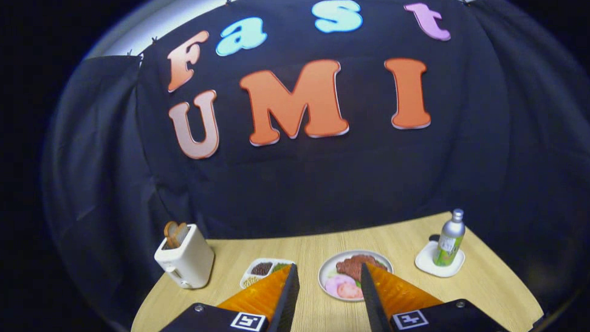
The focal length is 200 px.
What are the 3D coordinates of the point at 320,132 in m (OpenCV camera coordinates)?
(0.084, -0.130, 0.667)

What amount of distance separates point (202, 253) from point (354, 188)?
1.989 feet

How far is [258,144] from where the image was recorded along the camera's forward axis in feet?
2.39

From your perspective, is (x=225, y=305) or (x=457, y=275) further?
(x=457, y=275)

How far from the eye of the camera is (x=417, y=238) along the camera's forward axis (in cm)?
50.6

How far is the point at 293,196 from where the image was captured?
771 millimetres

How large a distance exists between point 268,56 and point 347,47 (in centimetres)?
27.4

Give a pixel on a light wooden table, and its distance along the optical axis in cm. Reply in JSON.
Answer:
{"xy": [324, 329], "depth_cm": 27.9}

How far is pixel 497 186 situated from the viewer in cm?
53.2

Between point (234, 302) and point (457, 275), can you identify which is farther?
point (457, 275)

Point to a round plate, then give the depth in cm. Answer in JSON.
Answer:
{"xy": [322, 279], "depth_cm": 43.2}

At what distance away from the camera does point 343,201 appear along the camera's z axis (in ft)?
2.41

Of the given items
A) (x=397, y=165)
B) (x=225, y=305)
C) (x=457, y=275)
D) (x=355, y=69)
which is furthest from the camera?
(x=397, y=165)

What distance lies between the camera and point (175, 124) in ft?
2.57

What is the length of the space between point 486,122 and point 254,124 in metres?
0.90

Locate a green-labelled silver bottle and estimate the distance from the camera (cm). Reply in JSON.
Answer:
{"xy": [449, 239], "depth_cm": 31.7}

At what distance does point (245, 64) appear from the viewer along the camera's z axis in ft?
2.08

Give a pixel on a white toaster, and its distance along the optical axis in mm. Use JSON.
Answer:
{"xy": [186, 258], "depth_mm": 445}

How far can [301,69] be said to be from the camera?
605 millimetres

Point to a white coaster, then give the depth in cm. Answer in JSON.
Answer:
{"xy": [426, 261], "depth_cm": 38.4}

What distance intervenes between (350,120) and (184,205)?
92.5cm

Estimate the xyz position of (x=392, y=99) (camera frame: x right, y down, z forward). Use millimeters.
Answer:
(313, -265, 575)
